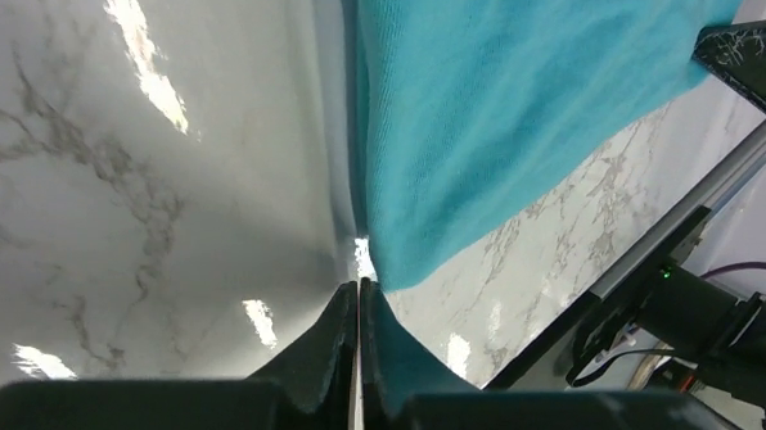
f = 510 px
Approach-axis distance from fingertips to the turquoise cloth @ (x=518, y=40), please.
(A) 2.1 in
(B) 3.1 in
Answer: (A)
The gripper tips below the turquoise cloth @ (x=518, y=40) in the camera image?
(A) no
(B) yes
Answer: (B)
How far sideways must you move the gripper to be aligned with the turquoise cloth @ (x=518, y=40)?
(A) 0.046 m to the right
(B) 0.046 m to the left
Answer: (A)
